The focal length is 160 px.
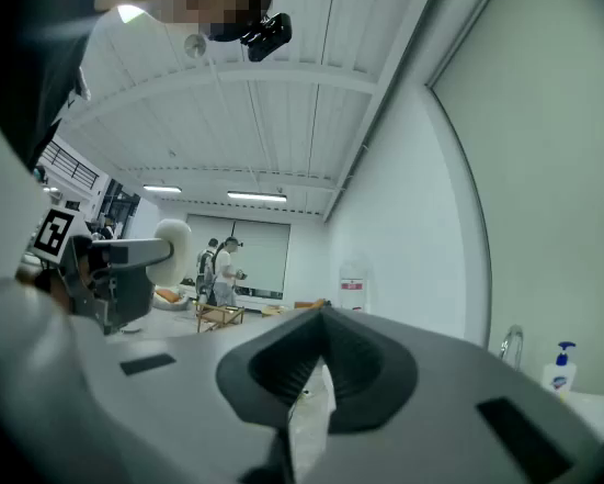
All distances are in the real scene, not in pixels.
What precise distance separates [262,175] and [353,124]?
1915mm

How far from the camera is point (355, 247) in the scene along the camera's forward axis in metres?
2.061

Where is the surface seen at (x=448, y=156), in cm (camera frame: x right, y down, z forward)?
(76.2, -43.5, 59.7)

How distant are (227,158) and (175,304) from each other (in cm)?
339.4

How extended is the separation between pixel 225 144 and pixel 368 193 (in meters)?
2.291

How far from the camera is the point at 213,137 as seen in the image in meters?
2.119

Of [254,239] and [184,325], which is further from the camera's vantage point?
[254,239]

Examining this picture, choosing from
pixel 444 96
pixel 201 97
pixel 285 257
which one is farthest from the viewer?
pixel 285 257

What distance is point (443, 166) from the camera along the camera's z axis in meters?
0.609

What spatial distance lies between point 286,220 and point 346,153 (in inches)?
119.54

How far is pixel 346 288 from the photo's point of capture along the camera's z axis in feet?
4.942

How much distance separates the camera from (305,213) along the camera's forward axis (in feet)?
16.249

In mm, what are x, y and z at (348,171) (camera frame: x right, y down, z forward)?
(693, -1067, 2306)

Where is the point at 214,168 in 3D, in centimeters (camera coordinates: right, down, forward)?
(-179.1, -142.9, 295.6)

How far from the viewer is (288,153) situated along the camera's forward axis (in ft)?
7.733

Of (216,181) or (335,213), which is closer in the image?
(216,181)

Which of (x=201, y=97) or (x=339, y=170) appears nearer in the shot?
(x=201, y=97)

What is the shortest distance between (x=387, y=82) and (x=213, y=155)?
2.828 metres

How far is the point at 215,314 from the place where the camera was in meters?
1.591

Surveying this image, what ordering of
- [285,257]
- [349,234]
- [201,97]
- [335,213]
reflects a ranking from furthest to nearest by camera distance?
[285,257] → [335,213] → [349,234] → [201,97]

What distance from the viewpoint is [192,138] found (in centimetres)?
212.5

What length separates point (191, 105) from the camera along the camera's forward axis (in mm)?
1519

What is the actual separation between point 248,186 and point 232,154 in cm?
109.5
